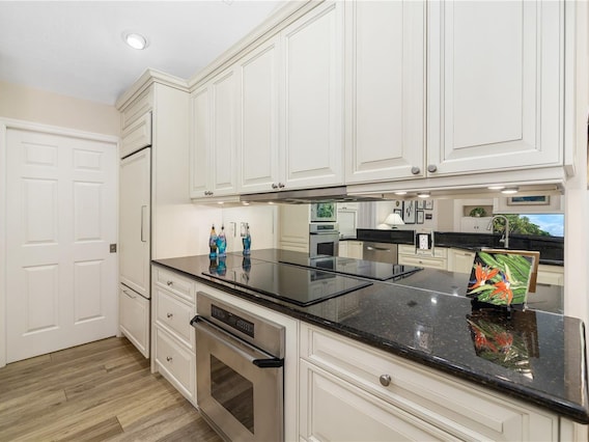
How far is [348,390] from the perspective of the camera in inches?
38.5

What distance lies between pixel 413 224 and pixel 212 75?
179 cm

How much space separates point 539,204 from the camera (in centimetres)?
115

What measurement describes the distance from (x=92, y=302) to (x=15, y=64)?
2.09 metres

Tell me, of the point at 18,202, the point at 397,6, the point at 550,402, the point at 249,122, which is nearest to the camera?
the point at 550,402

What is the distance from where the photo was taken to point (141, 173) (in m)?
2.49

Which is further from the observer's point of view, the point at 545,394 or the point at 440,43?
the point at 440,43

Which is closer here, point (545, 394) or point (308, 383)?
point (545, 394)

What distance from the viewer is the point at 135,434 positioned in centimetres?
170

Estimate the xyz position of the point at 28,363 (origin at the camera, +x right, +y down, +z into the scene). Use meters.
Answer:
(-2.25, 1.21, 2.57)

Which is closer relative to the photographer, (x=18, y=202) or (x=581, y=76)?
(x=581, y=76)

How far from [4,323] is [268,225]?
7.63 feet

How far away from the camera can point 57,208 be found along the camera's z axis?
275 centimetres

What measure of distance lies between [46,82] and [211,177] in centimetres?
173

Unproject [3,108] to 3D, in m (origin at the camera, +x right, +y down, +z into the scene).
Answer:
(-2.39, -0.93, 2.51)

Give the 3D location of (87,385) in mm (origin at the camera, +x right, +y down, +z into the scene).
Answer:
(-1520, 1215, 2214)

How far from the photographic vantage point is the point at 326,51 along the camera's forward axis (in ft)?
4.73

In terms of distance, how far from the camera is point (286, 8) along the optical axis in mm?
1583

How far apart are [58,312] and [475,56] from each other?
362 cm

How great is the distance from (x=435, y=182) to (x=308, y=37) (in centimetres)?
102

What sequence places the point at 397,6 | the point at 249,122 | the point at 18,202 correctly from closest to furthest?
1. the point at 397,6
2. the point at 249,122
3. the point at 18,202

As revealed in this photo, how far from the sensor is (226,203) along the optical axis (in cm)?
248

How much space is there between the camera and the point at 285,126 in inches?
65.1
